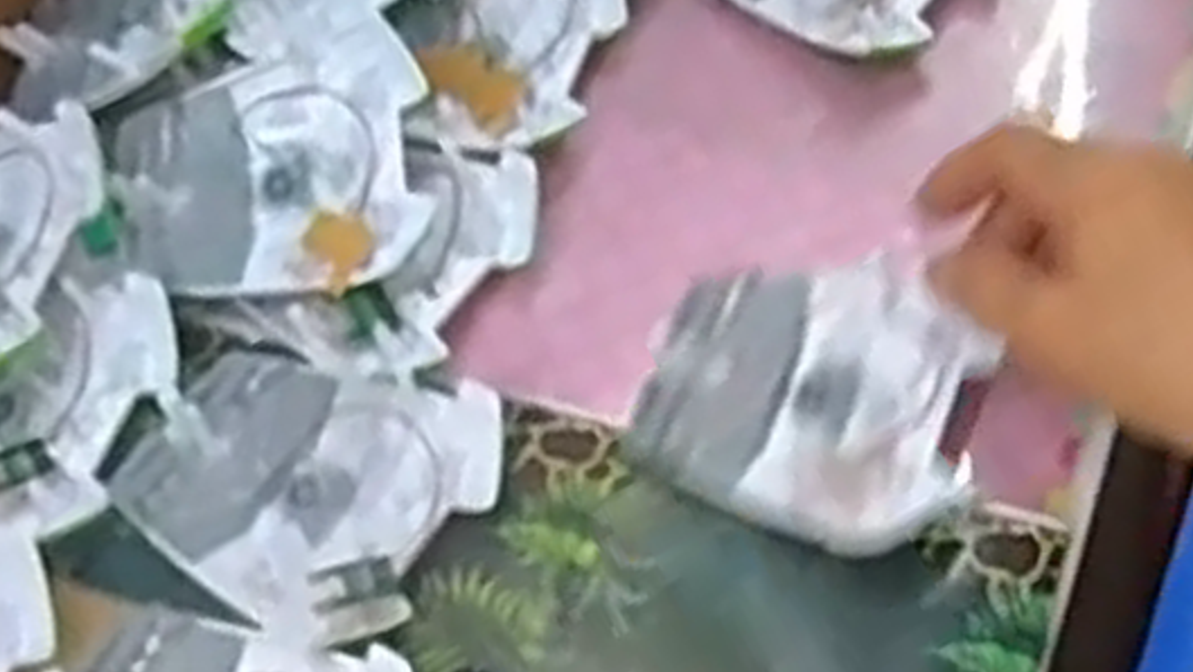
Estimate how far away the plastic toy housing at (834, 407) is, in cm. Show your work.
Edge pixels: (642, 384), (988, 381)
True span ≈ 10.9 cm
Apparent span = √((988 - 642)² + (384 - 381)²) = 346 px
Focal length ≈ 1780 px
Depth = focal length · true span / apparent span = 1780 · 10.9 / 346 = 56.1 cm
